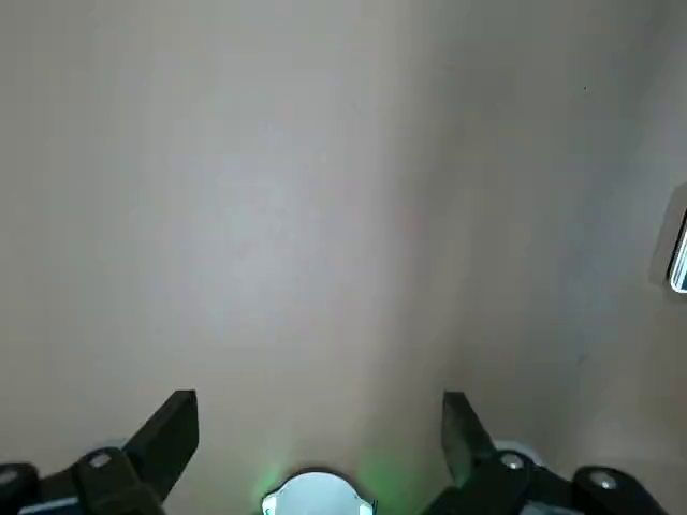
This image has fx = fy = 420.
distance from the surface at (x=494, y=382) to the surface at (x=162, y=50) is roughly 66.7 cm
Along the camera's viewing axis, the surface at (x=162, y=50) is 52.3 cm out.
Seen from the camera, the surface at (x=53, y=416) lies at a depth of 67.5 cm.
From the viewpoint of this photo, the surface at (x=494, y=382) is 65.6 cm away.
